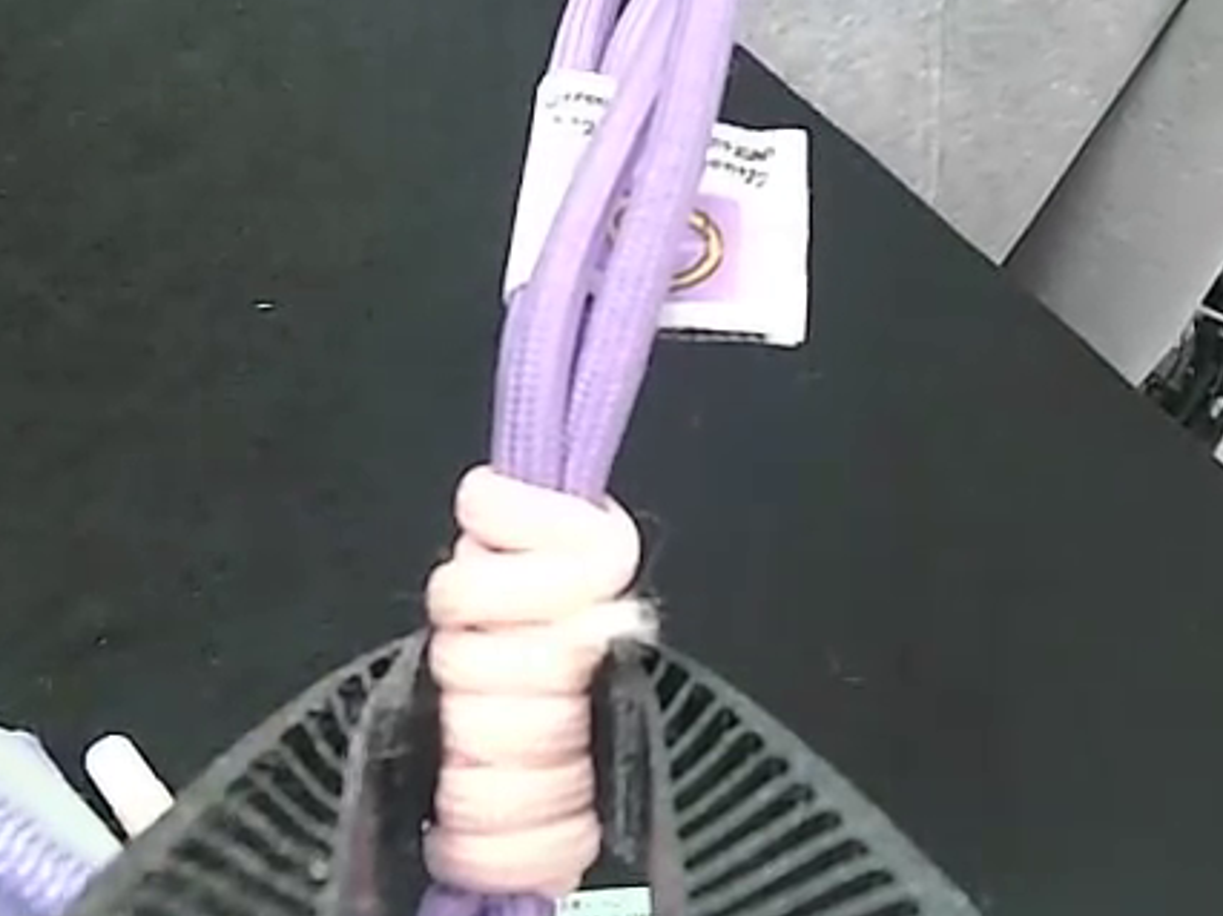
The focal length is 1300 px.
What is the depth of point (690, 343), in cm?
41.7
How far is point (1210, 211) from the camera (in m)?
0.544
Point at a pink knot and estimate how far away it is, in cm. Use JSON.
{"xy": [529, 561], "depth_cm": 12.5}
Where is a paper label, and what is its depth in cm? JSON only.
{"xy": [767, 236], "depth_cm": 14.7}
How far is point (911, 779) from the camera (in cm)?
37.1
